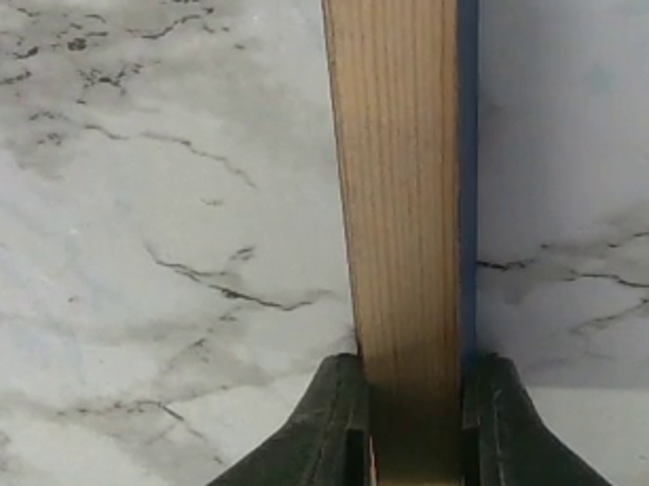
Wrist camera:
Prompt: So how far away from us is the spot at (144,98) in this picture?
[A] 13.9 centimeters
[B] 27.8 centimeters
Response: A

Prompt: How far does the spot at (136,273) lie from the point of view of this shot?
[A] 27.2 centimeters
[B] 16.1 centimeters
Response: B

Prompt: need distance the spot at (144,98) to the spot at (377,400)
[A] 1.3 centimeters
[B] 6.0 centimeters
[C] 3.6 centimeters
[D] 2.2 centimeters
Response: B

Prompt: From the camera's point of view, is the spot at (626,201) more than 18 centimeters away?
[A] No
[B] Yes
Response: A

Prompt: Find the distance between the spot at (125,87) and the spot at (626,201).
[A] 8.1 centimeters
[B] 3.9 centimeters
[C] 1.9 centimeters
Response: A

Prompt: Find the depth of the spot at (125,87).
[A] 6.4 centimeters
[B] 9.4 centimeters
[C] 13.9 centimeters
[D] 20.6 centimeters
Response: C

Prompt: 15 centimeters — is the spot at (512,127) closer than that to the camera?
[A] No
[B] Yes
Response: B

